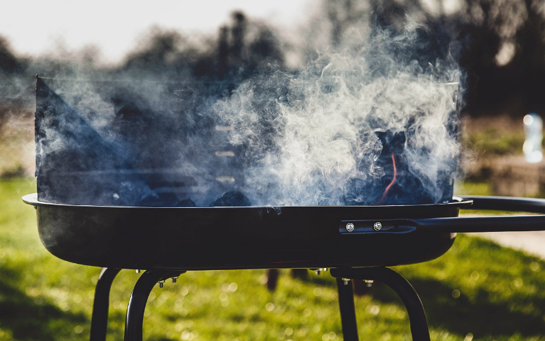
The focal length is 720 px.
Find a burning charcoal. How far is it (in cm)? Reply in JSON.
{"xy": [231, 200], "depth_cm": 98.8}
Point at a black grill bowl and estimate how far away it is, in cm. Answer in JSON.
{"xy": [238, 234], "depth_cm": 82.2}
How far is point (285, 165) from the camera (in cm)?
96.9
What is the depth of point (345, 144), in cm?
96.3
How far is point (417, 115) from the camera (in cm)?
100.5
